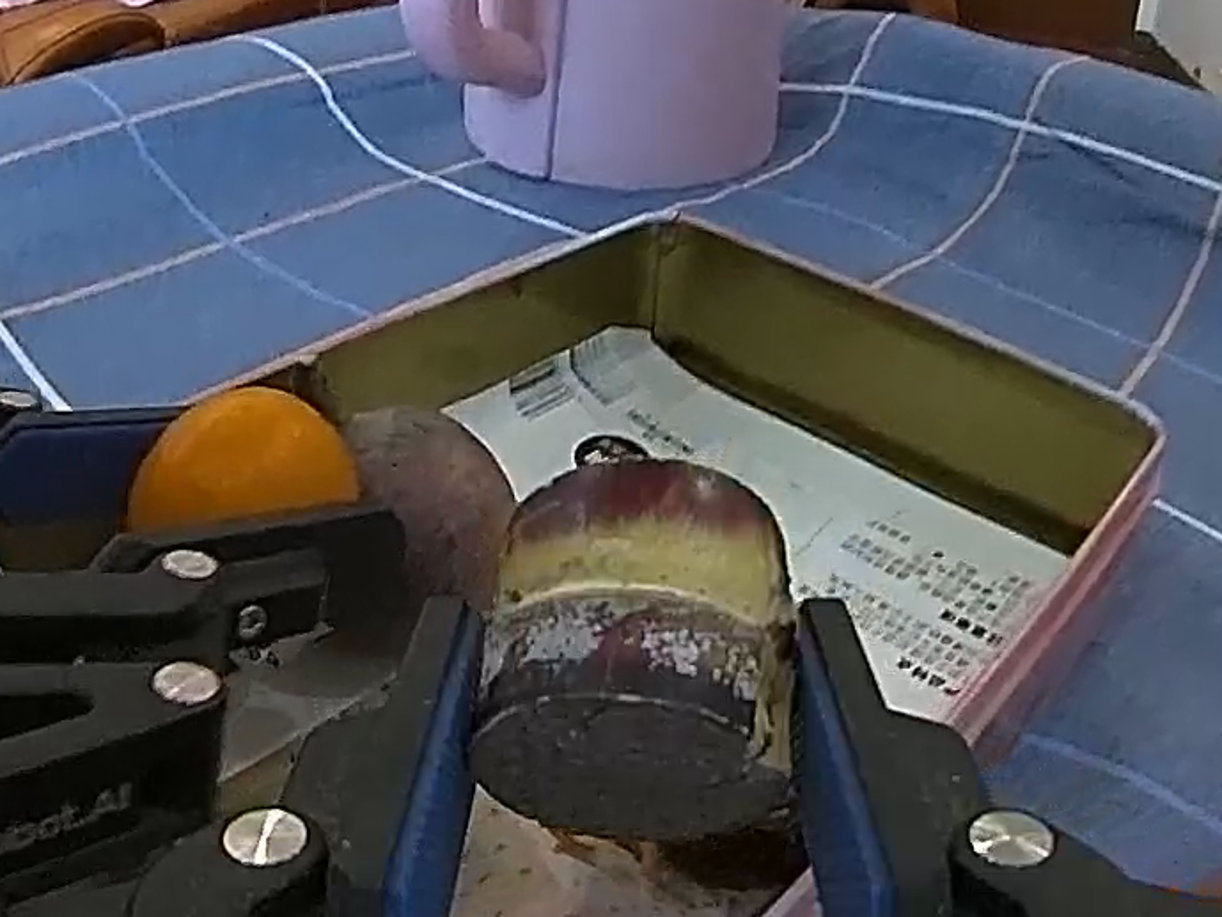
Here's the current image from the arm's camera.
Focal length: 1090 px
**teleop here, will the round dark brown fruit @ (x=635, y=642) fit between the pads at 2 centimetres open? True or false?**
False

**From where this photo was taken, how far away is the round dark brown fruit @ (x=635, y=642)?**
Approximately 9.7 centimetres.

